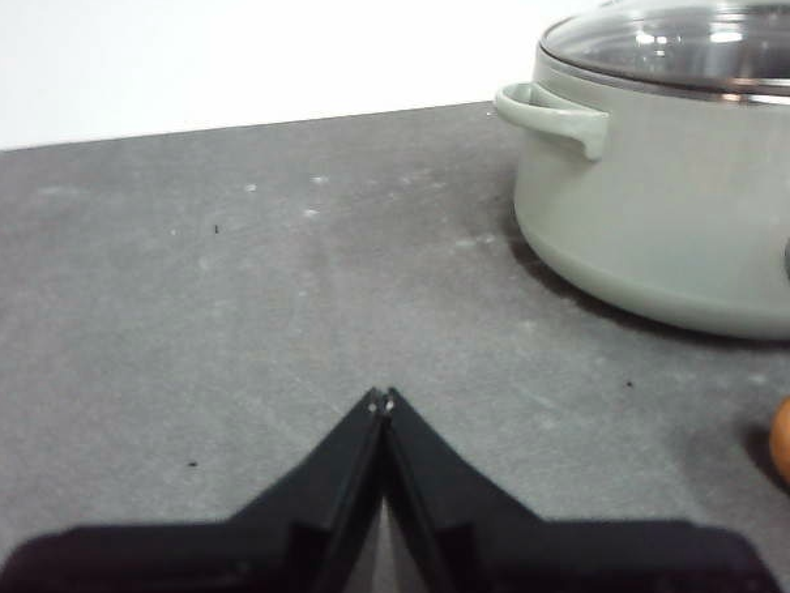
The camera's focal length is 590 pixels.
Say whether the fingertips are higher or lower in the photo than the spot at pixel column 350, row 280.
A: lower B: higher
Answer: A
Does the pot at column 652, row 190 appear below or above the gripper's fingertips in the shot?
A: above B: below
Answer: A
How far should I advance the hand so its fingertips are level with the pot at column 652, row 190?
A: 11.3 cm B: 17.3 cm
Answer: B
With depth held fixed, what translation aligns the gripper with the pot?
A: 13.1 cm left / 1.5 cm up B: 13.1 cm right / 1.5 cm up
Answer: B
